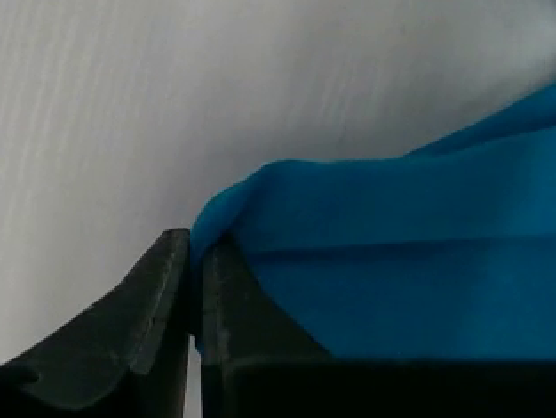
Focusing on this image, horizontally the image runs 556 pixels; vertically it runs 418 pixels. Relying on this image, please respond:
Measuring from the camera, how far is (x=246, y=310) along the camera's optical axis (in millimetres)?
99

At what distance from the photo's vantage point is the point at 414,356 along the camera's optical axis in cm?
15.3

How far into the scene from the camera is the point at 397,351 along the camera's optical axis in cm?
15.3

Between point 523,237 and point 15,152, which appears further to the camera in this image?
point 15,152

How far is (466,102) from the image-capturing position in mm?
157

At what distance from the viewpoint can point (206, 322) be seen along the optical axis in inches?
3.76

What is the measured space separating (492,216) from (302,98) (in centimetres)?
4.9

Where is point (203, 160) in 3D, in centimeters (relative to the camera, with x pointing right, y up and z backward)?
(-1.8, 1.1, -16.5)

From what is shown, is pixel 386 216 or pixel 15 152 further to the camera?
pixel 15 152

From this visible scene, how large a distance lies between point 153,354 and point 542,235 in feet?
0.303

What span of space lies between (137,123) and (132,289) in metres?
0.067

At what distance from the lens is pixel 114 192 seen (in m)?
0.168

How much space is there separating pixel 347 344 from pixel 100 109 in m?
0.079

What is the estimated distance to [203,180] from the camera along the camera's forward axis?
6.51 inches

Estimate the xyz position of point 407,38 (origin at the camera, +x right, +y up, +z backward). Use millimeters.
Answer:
(29, 38, -156)

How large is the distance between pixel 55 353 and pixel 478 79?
11.2cm

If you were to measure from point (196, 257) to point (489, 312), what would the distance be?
0.204ft

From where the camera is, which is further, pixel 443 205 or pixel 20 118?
pixel 20 118

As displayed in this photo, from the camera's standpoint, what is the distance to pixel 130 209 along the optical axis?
0.552 ft

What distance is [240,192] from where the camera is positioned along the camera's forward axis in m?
0.145

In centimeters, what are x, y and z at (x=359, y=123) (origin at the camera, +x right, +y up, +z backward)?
(1.9, 2.0, -16.0)
